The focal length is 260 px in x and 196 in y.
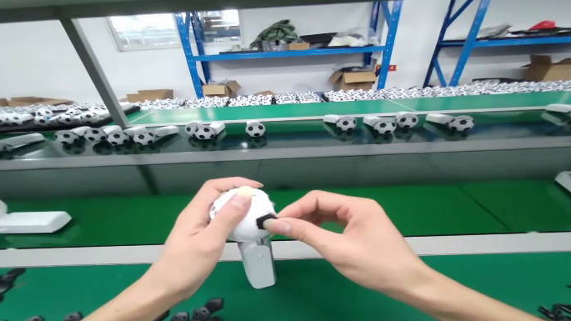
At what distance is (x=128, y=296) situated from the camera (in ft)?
0.56

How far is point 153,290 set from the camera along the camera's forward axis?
0.562 feet

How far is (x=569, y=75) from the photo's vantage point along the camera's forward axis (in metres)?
3.07

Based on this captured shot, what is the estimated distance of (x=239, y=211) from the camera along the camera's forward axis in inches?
7.67

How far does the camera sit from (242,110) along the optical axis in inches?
97.53

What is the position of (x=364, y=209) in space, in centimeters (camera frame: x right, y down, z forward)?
(6.1, 5.0, 19.9)

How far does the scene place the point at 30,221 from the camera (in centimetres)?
39.5

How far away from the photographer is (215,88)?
2580 mm

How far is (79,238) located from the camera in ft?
1.36

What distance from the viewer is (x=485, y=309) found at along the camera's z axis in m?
0.16
